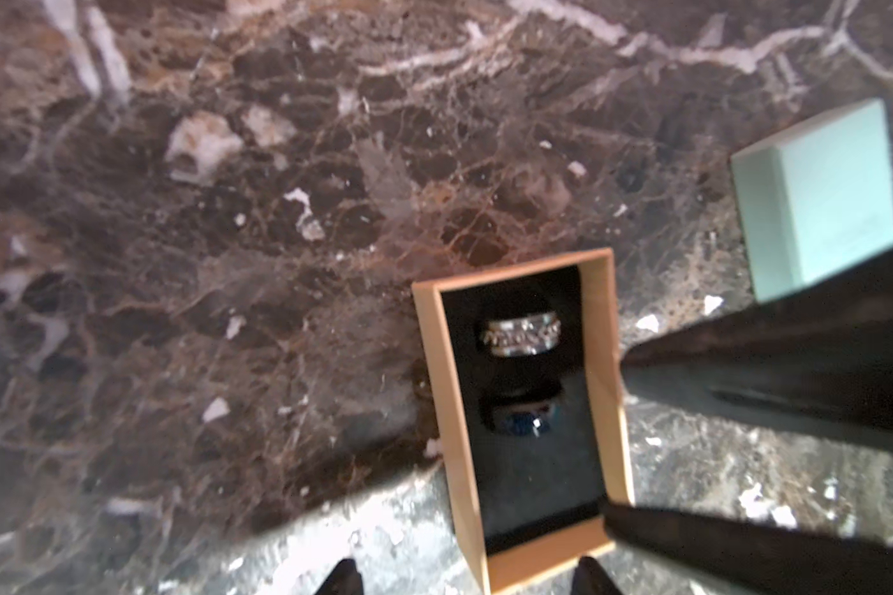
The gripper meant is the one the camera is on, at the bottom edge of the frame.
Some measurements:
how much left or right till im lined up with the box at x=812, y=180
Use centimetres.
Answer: right 11.2 cm
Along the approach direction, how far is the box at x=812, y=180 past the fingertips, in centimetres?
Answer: 8.1 cm
